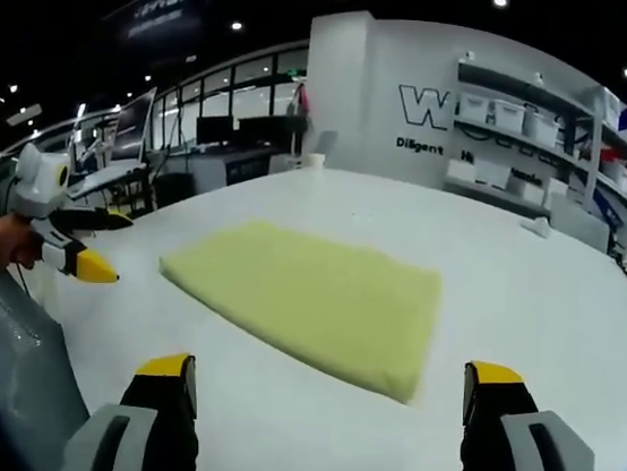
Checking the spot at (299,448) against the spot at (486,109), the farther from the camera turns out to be the spot at (486,109).
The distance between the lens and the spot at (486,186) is 166 centimeters.
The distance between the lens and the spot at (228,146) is 250 centimeters.
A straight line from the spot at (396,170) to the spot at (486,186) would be 108 centimeters long.
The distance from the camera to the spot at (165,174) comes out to 233 centimeters.
